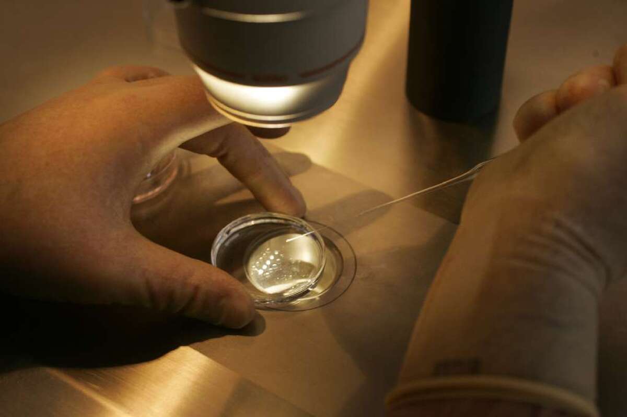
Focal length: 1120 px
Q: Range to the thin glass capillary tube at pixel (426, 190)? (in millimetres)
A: Roughly 368 mm.
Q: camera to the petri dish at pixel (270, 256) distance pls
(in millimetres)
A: Roughly 352 mm.
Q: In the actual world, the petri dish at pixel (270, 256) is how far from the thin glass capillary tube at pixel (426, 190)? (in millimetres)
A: Roughly 57 mm.
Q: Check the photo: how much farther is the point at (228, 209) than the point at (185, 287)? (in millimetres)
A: Roughly 52 mm.
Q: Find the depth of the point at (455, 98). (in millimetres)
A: Roughly 392 mm.
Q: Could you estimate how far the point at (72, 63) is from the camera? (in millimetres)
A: Roughly 427 mm.
